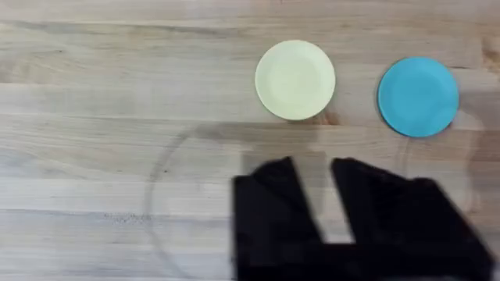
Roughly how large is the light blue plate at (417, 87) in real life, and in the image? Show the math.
True size ≈ 11.4 cm
Opposite edges: (378, 97), (458, 97)
Apparent size = 458 - 378 = 80 px
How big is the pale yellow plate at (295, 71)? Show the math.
True size ≈ 11.6 cm
Opposite edges: (255, 80), (335, 80)
Apparent size = 335 - 255 = 80 px
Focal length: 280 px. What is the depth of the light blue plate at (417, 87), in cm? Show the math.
Depth = focal length · true size / apparent size = 280 · 11.4 / 80 = 39.9 cm
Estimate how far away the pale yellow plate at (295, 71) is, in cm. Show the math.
Depth = focal length · true size / apparent size = 280 · 11.6 / 80 = 40.6 cm
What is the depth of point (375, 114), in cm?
41.5
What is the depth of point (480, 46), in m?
0.417
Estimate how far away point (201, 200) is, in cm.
41.3
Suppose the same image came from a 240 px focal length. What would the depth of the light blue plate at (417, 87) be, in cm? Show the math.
Depth = focal length · true size / apparent size = 240 · 11.4 / 80 = 34.2 cm
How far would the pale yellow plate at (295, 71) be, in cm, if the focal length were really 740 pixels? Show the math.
Depth = focal length · true size / apparent size = 740 · 11.6 / 80 = 107.3 cm
